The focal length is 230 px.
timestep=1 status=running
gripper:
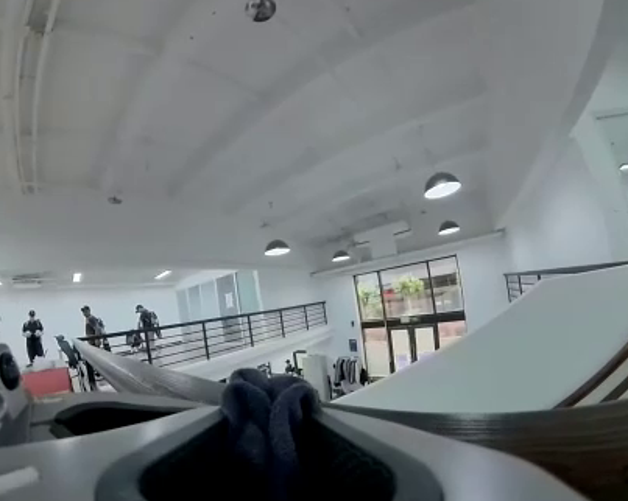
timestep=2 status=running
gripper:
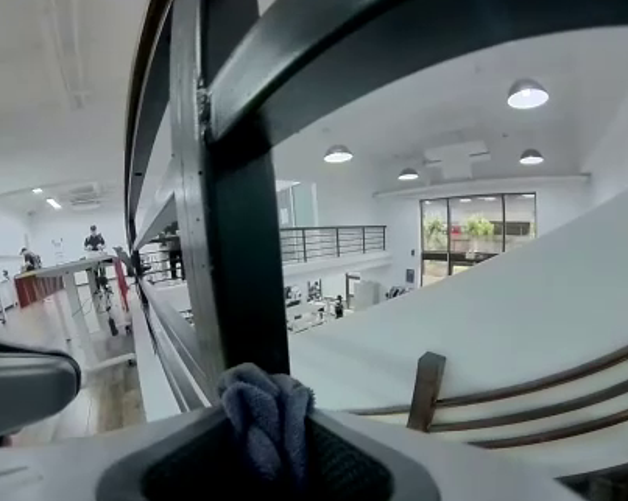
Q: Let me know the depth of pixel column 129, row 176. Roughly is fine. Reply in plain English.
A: It's roughly 0.5 m from the lens.
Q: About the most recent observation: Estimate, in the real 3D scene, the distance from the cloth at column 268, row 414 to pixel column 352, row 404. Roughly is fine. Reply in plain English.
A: Just about 2.3 m.
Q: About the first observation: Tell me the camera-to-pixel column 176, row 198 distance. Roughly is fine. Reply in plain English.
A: Around 4.1 m.
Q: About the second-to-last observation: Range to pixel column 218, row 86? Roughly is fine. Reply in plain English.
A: That's 2.4 m.
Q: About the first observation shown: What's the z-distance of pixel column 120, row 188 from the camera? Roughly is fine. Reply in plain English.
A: It's about 3.3 m away.
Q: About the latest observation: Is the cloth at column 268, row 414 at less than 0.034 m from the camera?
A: no
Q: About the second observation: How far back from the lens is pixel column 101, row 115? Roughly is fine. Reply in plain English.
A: 2.7 m or so.
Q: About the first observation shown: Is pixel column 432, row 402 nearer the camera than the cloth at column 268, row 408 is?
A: no
